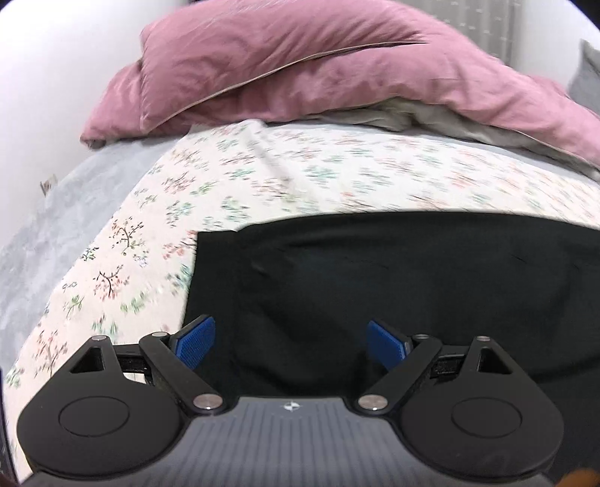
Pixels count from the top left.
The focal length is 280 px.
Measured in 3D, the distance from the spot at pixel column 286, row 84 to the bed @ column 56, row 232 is 19.5 inches.
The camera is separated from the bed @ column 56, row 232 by 11.9 inches.
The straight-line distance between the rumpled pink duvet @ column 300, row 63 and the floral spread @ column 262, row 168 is 11.2 inches.
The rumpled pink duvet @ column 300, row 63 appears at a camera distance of 18.0 inches.
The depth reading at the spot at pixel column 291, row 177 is 13.6 inches.
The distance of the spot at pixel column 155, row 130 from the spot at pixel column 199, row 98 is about 4.8 inches.
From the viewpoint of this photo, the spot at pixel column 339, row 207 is 12.0 inches away.
